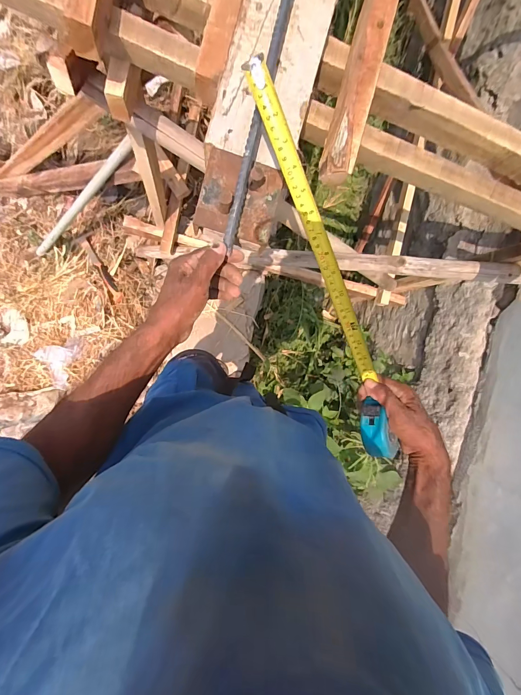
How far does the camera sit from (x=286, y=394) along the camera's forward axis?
4.881ft

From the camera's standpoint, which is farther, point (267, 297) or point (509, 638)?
point (267, 297)

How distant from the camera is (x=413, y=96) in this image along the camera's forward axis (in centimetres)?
51.9

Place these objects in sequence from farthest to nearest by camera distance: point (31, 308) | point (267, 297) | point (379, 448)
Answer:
point (267, 297) > point (31, 308) > point (379, 448)

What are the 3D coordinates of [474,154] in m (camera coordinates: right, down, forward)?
(0.375, -0.337, 0.573)

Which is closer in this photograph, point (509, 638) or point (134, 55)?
point (134, 55)

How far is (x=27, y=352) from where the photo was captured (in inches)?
52.29

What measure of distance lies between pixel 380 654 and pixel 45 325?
4.988ft

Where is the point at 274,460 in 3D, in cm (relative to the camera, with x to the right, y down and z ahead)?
(1.3, 10.3, 29.8)

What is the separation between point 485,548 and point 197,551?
4.008 ft

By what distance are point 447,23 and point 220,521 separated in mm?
2004

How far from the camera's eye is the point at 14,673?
0.12 m

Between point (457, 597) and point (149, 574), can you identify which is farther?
point (457, 597)

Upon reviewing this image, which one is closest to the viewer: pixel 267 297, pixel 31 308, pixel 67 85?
pixel 67 85

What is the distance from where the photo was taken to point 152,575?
152mm

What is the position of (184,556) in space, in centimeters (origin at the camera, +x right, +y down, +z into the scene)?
(-3.8, 10.4, 16.2)

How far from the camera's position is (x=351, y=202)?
2.12 metres

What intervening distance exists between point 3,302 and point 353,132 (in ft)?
4.76

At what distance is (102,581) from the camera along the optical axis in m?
0.15

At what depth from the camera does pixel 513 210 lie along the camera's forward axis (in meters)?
0.58

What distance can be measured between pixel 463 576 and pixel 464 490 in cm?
26.2

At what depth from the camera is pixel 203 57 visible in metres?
0.42

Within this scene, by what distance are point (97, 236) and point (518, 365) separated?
5.221ft
